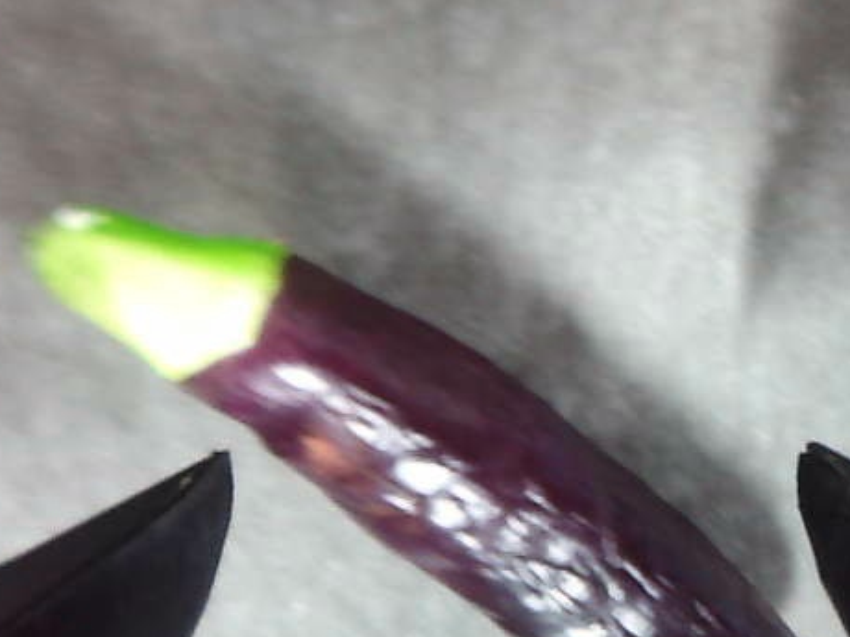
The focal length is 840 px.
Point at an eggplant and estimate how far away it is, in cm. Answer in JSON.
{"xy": [505, 528], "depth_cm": 13.5}
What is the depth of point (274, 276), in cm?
12.0
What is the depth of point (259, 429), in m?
0.13
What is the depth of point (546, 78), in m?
0.14
